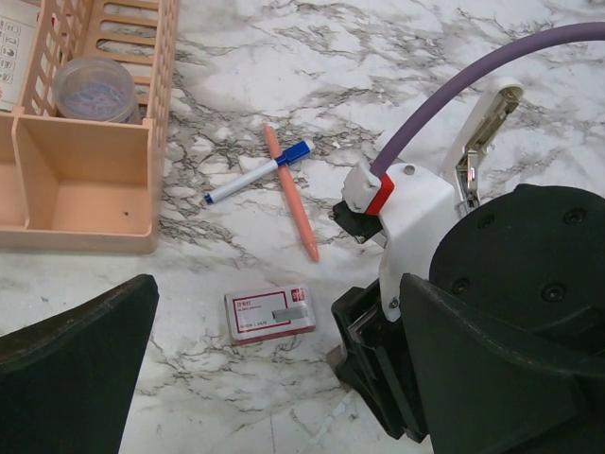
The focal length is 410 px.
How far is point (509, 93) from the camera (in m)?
0.335
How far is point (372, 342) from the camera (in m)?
0.211
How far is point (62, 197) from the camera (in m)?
0.332
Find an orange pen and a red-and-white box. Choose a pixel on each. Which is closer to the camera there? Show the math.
Orange pen: at (288, 186), depth ≈ 37.3 cm
Red-and-white box: at (268, 314), depth ≈ 32.3 cm
Comparison: 32.3 < 37.3
Closer: red-and-white box
